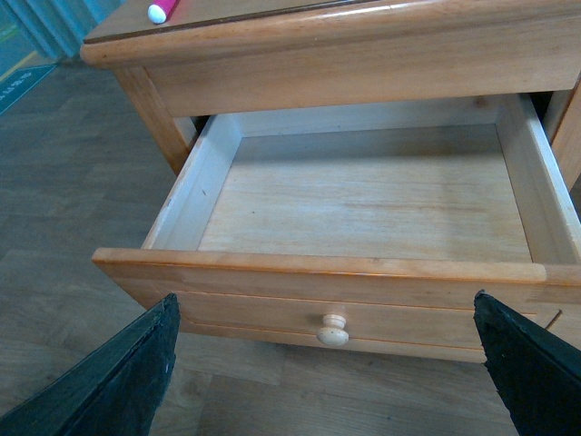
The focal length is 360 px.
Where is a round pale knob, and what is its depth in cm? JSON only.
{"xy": [331, 333], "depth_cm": 27.5}
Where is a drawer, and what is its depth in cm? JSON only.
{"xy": [374, 213], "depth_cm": 38.8}
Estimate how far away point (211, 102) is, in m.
0.36
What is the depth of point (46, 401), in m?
0.06
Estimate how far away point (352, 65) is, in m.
0.30
